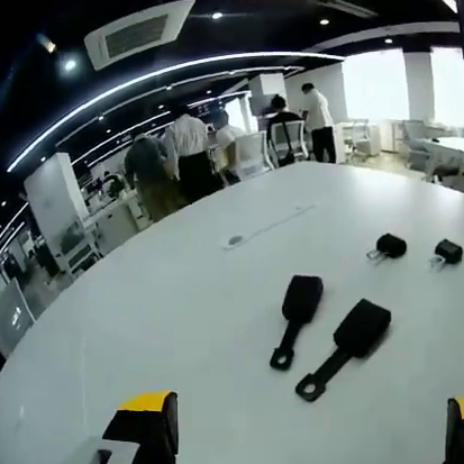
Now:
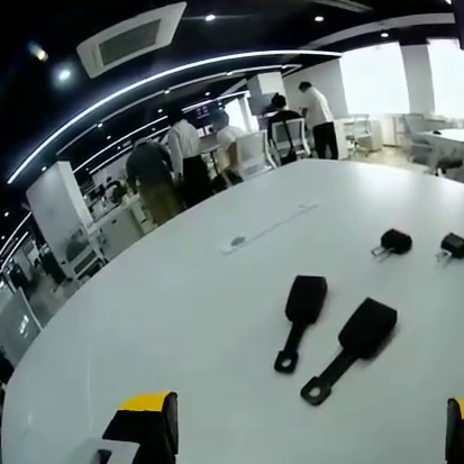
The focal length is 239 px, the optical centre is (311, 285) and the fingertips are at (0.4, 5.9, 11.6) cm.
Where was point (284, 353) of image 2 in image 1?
[280, 350]
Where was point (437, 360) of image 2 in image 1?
[429, 360]
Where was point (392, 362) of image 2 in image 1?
[386, 361]
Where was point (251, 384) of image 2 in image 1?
[246, 382]
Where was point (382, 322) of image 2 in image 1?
[376, 323]
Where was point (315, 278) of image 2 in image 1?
[311, 278]
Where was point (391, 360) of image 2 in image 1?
[385, 359]
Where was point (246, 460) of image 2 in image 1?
[243, 455]
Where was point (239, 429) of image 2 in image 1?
[236, 425]
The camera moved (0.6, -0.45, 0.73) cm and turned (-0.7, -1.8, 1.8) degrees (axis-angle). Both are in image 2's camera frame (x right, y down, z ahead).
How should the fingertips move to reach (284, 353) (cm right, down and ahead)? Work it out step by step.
Same point in image 1: (280, 350)
Lens distortion: small
With the camera's turn undone = (280, 350) rotated by (0.7, 1.8, -1.8) degrees = (290, 347)
Disparity in x = 290 − 284 = 6 px, too small to triangulate
Estimated depth ≈ 29.5 cm
Right of the camera ≈ -3.4 cm
Down from the camera ≈ 8.7 cm
Offset = (right, down, depth) − fingertips = (-3.4, 8.7, 29.5) − (0.4, 5.9, 11.6) = (-3.8, 2.8, 17.9) cm
If I closed now, would that point be between the fingertips? no
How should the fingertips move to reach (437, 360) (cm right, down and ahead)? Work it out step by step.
Same point in image 1: (429, 360)
Lens distortion: too large to triangulate
Estimated depth ≈ 25.1 cm
Right of the camera ≈ 15.3 cm
Down from the camera ≈ 9.1 cm
Offset = (right, down, depth) − fingertips = (15.3, 9.1, 25.1) − (0.4, 5.9, 11.6) = (14.9, 3.2, 13.5) cm
If I closed now, would that point be between the fingertips? no
